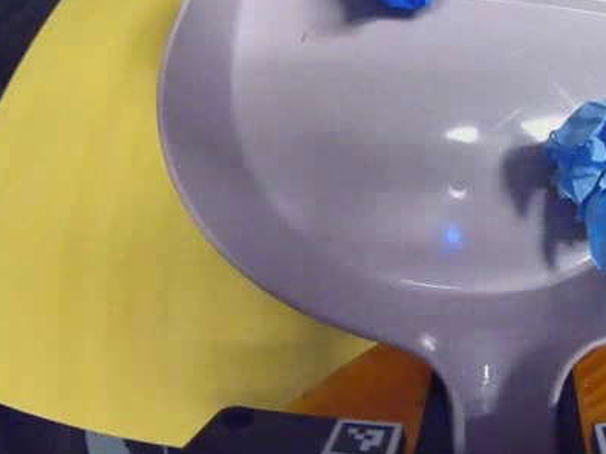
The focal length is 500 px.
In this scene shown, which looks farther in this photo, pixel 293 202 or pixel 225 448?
pixel 293 202

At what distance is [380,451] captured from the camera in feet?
0.26

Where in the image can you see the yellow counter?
(40, 269)

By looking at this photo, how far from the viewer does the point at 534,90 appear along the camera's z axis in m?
0.15

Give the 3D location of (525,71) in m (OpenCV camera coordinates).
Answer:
(0.077, -0.063, 0.151)

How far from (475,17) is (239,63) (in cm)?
8.8

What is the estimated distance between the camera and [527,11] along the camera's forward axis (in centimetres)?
14.6

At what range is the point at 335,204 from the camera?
0.16 metres

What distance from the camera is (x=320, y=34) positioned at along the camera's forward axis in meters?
0.17

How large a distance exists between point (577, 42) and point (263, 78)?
0.384 ft

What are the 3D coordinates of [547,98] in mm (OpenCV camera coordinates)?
(85, -51, 151)

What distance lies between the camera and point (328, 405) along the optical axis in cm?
10.6

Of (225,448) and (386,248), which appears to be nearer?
(225,448)

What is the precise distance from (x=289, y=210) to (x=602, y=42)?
13.3cm

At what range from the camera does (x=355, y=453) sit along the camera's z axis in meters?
0.08

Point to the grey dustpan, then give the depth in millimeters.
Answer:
(377, 162), 165 millimeters

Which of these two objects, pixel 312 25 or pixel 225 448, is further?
pixel 312 25

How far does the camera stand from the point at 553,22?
144 millimetres

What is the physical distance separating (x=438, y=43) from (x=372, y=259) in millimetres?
89
